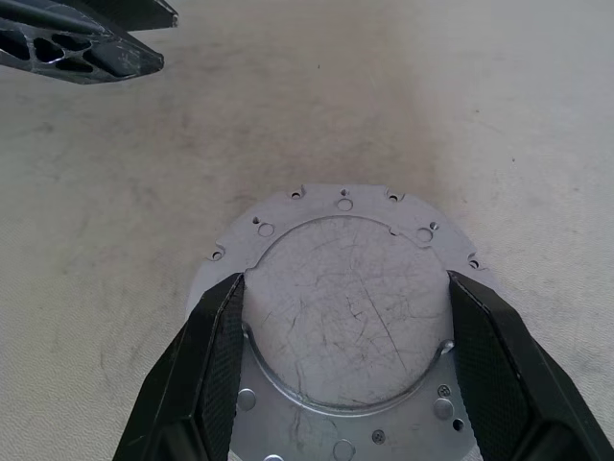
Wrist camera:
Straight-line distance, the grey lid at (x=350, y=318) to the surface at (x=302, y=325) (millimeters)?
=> 12
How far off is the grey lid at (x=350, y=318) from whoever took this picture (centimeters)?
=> 9.8
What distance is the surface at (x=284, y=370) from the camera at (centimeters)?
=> 9.2
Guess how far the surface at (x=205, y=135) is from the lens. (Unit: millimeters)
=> 198
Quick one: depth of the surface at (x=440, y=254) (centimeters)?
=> 10.7
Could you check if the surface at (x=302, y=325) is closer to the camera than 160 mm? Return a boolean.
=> true
